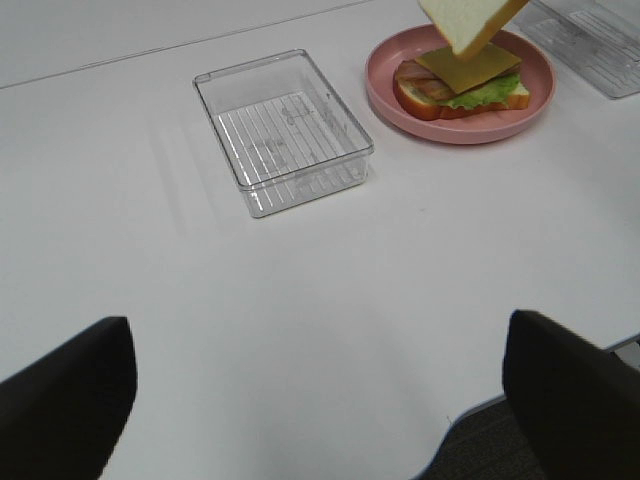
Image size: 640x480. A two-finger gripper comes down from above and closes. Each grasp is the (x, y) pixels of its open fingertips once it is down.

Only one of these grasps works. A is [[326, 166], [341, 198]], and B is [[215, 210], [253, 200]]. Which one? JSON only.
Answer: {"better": "A", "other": "off_balance"}

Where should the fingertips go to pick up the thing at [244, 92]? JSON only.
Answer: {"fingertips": [[300, 101], [327, 74]]}

